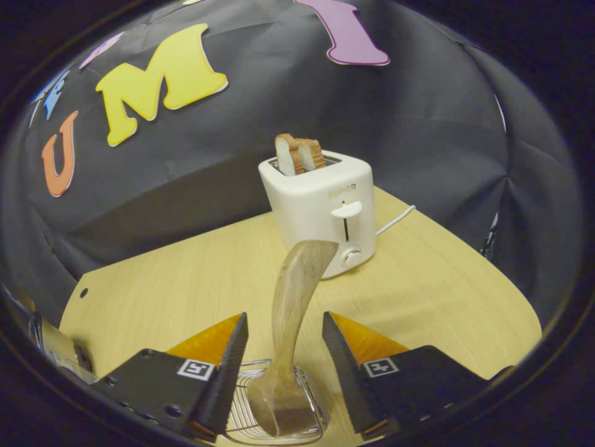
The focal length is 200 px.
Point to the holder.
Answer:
(240, 421)

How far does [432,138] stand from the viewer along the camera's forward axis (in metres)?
0.405

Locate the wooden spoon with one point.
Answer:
[289, 322]

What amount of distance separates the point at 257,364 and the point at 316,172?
281 millimetres

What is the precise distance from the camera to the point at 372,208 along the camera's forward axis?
0.858 feet

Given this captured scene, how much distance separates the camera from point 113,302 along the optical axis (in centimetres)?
31.1

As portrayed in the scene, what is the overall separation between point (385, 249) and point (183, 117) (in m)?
0.506

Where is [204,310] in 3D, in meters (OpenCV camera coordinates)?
(-0.149, 0.157, 0.277)

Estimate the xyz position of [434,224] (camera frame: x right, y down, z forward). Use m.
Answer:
(0.279, -0.006, 0.350)

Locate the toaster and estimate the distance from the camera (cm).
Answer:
(322, 208), 23.2 cm

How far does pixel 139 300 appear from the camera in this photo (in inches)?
12.28

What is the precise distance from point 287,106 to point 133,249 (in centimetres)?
65.5

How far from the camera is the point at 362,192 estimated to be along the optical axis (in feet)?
0.782

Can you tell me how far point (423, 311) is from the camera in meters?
0.204

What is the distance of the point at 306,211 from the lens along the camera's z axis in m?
0.232

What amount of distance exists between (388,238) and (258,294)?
247mm

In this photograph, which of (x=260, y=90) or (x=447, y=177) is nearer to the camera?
(x=260, y=90)

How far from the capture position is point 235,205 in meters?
0.491

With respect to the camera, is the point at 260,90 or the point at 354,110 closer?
the point at 260,90

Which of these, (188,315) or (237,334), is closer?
(237,334)
